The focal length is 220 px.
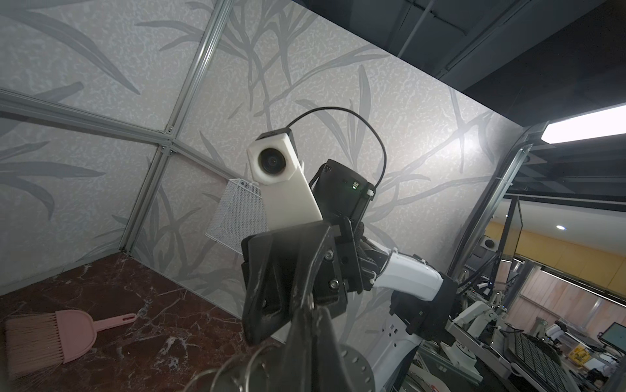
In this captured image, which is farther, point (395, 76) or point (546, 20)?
point (546, 20)

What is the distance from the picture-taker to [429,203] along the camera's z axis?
2.424 feet

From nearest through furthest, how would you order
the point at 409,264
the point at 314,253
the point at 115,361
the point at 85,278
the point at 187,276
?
1. the point at 314,253
2. the point at 409,264
3. the point at 115,361
4. the point at 85,278
5. the point at 187,276

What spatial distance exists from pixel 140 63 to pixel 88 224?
0.45 m

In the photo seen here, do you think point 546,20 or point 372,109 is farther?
point 546,20

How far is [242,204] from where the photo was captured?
73.3 centimetres

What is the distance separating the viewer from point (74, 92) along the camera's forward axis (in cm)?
46.2

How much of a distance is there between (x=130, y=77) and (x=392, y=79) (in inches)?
29.24

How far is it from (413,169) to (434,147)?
0.09 m

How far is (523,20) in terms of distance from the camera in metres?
2.04

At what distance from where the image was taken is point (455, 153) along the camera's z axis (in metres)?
0.72

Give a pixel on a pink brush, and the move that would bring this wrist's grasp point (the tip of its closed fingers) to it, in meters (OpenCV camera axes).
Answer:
(51, 336), offset (-0.514, 0.210, 0.336)

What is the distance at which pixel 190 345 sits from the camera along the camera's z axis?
56.2 centimetres

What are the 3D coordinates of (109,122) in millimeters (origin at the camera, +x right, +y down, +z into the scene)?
(-483, -162, 524)

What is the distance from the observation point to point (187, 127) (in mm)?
760

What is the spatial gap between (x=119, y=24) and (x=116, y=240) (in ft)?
2.00

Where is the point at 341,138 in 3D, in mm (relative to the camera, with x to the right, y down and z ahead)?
(99, -178, 740)

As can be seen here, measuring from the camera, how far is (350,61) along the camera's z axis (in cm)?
71.9
